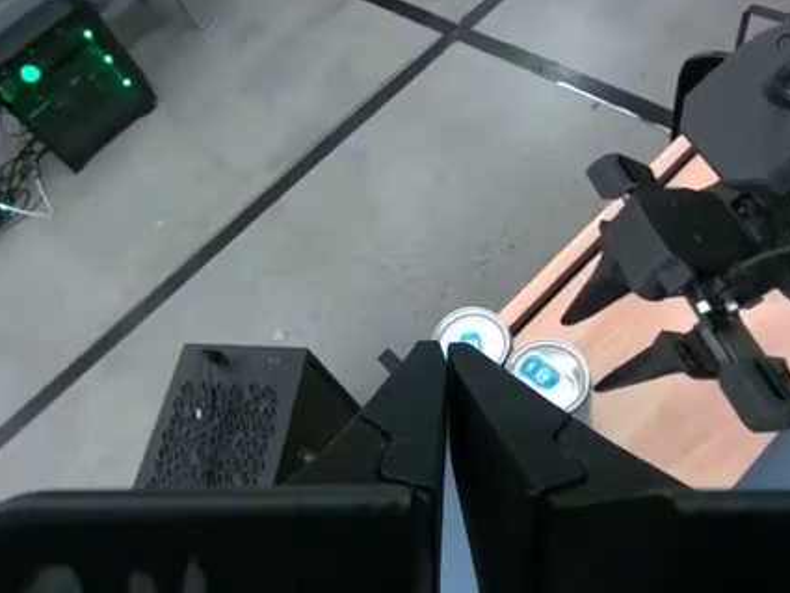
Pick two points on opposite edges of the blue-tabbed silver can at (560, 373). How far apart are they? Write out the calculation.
True size ≈ 4.9 cm
Opposite edges: (522, 346), (590, 394)
Apparent size = √((590 - 522)² + (394 - 346)²) = 83 px
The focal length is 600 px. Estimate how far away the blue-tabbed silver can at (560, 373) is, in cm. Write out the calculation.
Distance = focal length · true size / apparent size = 600 · 4.9 / 83 = 35.4 cm
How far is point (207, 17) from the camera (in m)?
2.814
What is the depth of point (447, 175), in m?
1.835
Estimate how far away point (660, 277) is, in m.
0.287
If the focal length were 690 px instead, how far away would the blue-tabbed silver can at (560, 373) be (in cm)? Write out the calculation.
Distance = focal length · true size / apparent size = 690 · 4.9 / 83 = 40.7 cm
